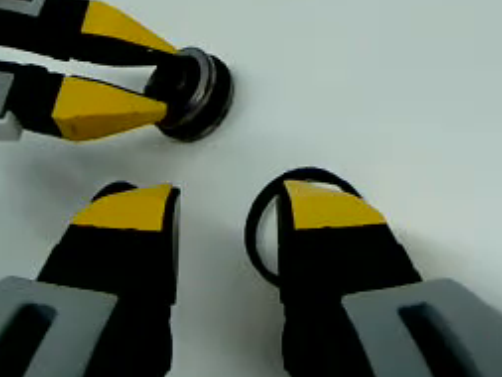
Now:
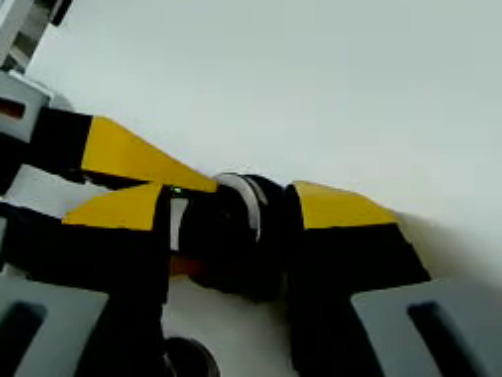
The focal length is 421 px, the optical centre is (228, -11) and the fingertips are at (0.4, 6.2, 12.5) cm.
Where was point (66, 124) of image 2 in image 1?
[68, 5]
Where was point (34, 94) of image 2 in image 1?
out of view
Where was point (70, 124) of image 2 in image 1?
[71, 5]
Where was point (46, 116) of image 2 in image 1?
[51, 0]
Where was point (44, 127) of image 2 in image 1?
[49, 8]
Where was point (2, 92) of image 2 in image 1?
out of view
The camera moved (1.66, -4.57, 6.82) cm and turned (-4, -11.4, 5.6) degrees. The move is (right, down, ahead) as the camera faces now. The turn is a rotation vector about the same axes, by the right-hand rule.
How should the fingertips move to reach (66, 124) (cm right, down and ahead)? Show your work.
Same point in image 1: (68, 5)
Lens distortion: large, but it mostly cancels out here
Corrected for the turn = (68, 5) rotated by (4, 11.4, -5.6) degrees = (159, -14)
Disparity in y = -14 - 124 = -138 px
Pixels from centre = -14 - (-11) = -3 px
Depth = (focal length * move down - pixels from centre * move ahead) / disparity = (421 * (-4.57) - (-3) * 6.82) / (-138) = (-1923.97 - (-20.46)) / (-138) = -1903.51 / (-138) = 13.8 cm
Right of the camera: about -5.8 cm
Down from the camera: about 4.9 cm
From the fingertips = (right, down, depth) - fingertips = (-5.8, 4.9, 13.8) - (0.4, 6.2, 12.5) = (-6.2, -1.3, 1.3) cm
Between the fingers? no
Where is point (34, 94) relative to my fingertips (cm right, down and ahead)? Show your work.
Same point in image 1: out of view, so can't triangulate
Estimated depth: about 14.2 cm
Right of the camera: about -7.2 cm
Down from the camera: about 3.9 cm
From the fingertips = (right, down, depth) - fingertips = (-7.2, 3.9, 14.2) - (0.4, 6.2, 12.5) = (-7.6, -2.3, 1.7) cm
Between the fingers? no
